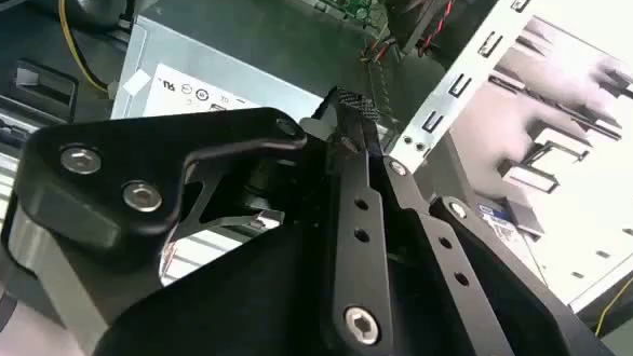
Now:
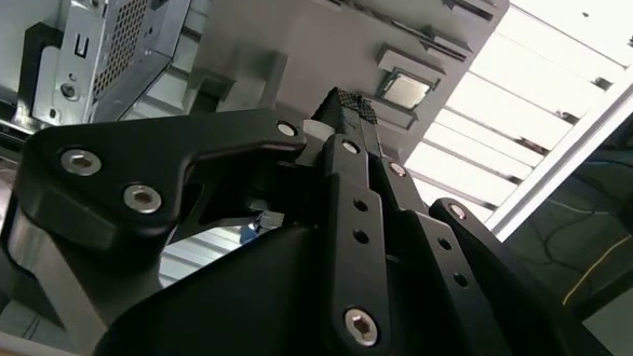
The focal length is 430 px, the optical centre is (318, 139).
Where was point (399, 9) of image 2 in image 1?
[560, 92]
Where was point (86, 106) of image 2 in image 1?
hidden
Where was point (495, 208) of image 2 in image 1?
[607, 256]
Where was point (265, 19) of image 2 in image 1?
hidden
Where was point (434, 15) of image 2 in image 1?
[591, 97]
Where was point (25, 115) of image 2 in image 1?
hidden
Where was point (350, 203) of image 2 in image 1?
on the gripper
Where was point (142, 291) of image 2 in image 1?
on the gripper
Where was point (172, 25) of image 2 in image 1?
hidden
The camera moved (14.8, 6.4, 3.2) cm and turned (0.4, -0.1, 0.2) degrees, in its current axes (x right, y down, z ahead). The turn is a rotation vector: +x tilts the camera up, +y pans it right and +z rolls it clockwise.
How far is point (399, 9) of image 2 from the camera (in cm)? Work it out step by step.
Match in image 1: (560, 92)
Lens distortion: small
With the camera's turn undone = (560, 92) rotated by (-0.4, 0.1, -0.2) degrees = (561, 94)
Disparity in x = 561 − 399 = 162 px
Pixels from centre = 561 − 318 = 243 px
Depth = (focal length × move right − pixels from centre × move ahead) ÷ disparity = (430 × 14.8 − 243 × 3.2) ÷ 162 = (6364 − 777.6) ÷ 162 = 5586.4 ÷ 162 = 34.5 cm
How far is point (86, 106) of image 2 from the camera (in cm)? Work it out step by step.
Match in image 1: hidden, so can't triangulate
Estimated depth ≈ 21.2 cm
